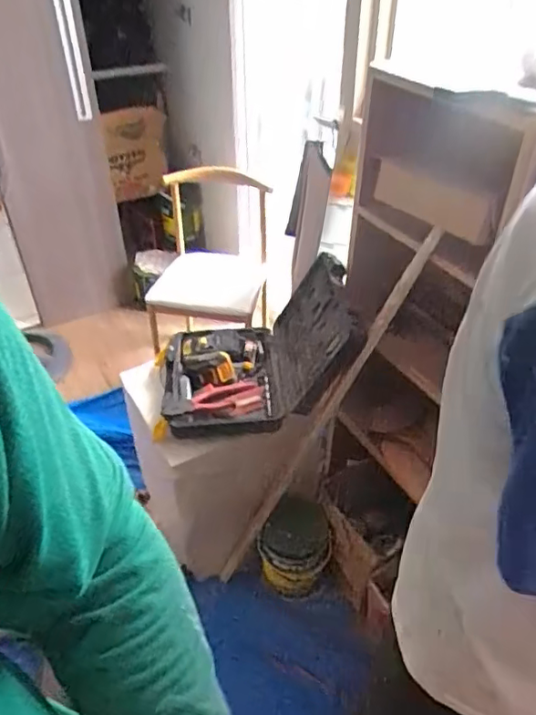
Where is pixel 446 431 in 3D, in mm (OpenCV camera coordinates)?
(170, 71, 544)

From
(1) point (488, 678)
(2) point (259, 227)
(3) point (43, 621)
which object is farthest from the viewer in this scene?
(2) point (259, 227)

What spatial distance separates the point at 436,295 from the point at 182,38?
208.8cm

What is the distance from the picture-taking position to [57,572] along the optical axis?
0.293m

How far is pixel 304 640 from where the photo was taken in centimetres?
142.0

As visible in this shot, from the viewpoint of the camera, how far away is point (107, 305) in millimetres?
2443

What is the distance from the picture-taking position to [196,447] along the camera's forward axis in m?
1.256

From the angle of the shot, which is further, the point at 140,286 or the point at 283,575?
the point at 140,286

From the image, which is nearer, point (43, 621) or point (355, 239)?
point (43, 621)

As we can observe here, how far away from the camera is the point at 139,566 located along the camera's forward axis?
377 mm

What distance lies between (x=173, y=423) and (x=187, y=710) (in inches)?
36.60

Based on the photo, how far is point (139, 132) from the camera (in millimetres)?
2418

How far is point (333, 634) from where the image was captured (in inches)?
56.17

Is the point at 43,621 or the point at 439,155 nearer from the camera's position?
the point at 43,621

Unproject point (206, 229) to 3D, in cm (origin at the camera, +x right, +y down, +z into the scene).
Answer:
(-27.9, -58.1, 258.2)

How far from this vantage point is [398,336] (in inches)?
47.79

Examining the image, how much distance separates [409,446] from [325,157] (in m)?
0.989

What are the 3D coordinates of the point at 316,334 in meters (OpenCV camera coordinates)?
(0.112, -0.054, 1.313)

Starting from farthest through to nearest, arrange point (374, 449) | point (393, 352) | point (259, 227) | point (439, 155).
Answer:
point (259, 227) → point (374, 449) → point (393, 352) → point (439, 155)

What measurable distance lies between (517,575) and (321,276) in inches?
40.04

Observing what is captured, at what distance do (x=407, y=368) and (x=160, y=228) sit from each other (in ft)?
5.779

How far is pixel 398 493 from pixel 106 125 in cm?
193.3

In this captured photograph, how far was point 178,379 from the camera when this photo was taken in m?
1.355
